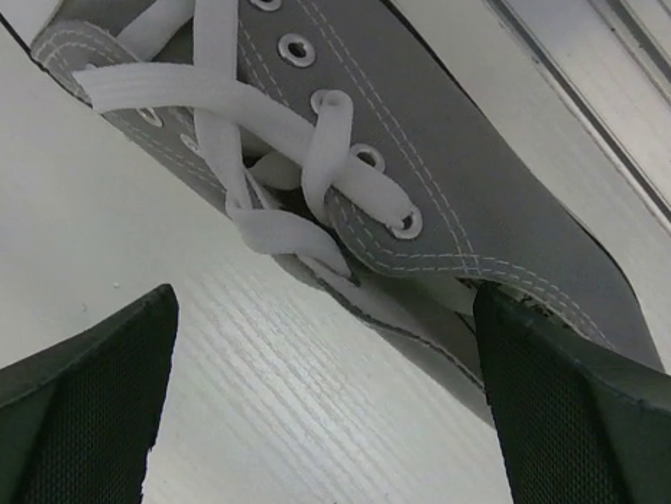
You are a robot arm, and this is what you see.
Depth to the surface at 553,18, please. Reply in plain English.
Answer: Depth: 7.2 inches.
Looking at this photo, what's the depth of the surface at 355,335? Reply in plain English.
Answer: Its depth is about 8.4 inches.
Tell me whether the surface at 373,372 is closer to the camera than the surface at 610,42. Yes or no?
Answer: No
